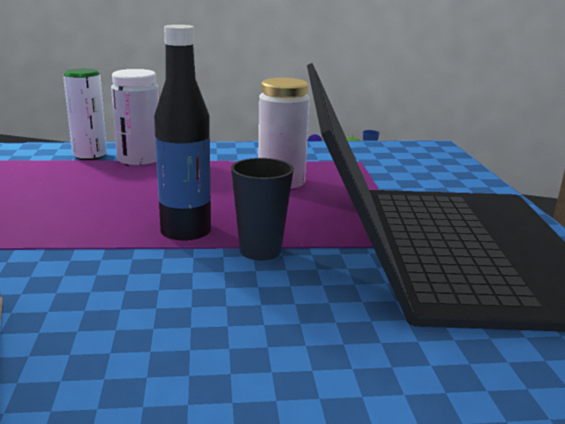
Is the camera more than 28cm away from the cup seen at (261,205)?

Yes

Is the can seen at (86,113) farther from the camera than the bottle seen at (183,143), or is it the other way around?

can

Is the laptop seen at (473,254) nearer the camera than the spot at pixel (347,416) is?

No

